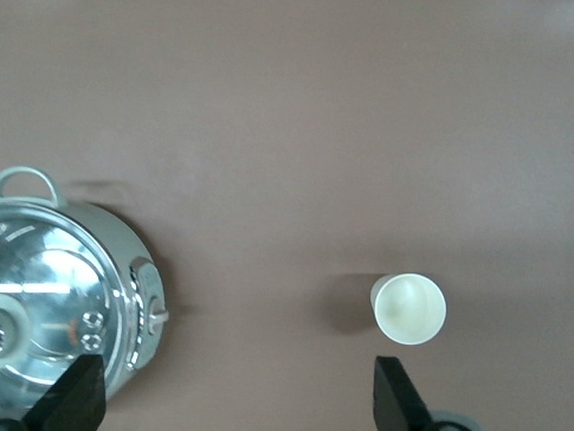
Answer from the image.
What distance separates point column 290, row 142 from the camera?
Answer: 23.1 inches
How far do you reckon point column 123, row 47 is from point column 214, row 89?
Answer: 5.2 inches
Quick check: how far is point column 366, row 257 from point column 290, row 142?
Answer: 6.9 inches
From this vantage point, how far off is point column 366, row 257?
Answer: 23.2 inches
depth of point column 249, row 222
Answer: 23.0 inches
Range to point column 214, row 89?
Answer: 23.0 inches
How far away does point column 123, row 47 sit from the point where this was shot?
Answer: 22.9 inches
